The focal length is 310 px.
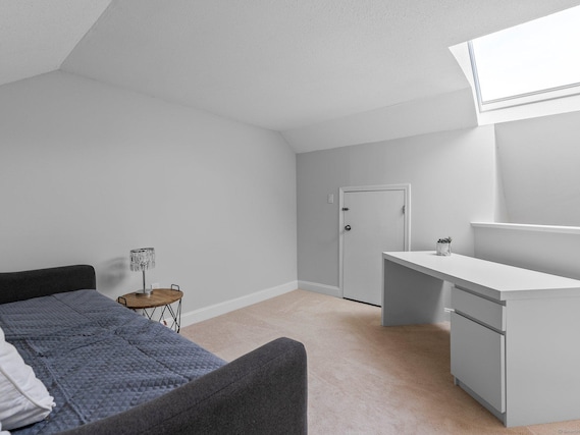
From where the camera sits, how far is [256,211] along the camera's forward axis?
12.3ft

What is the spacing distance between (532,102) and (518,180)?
0.66 m

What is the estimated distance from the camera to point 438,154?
3160 millimetres

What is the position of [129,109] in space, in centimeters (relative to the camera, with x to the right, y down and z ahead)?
(-137, -92, 259)

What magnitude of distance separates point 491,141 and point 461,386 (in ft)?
6.99

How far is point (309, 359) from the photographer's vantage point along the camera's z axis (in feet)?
7.65

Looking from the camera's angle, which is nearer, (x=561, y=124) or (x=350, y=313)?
(x=561, y=124)

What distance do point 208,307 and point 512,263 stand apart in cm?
282

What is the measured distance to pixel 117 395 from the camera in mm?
950

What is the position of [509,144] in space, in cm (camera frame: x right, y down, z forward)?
(195, -65, 275)

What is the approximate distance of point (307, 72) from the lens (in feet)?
7.52

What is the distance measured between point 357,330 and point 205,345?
4.51 ft

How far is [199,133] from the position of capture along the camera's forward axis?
3099mm

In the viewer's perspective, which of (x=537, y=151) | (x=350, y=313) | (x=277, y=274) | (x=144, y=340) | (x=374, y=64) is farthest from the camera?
(x=277, y=274)

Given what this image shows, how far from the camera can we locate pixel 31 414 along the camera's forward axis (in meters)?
0.81

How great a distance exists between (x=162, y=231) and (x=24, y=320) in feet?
4.33

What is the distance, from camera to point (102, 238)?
8.03 ft

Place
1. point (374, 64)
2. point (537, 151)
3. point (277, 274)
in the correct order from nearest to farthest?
point (374, 64) → point (537, 151) → point (277, 274)

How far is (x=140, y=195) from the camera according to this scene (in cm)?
266

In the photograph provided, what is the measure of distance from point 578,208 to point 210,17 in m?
2.97

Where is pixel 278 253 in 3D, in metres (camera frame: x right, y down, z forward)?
(-0.15, 0.48, 4.06)

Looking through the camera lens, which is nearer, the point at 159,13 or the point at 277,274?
the point at 159,13

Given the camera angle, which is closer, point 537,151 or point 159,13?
point 159,13
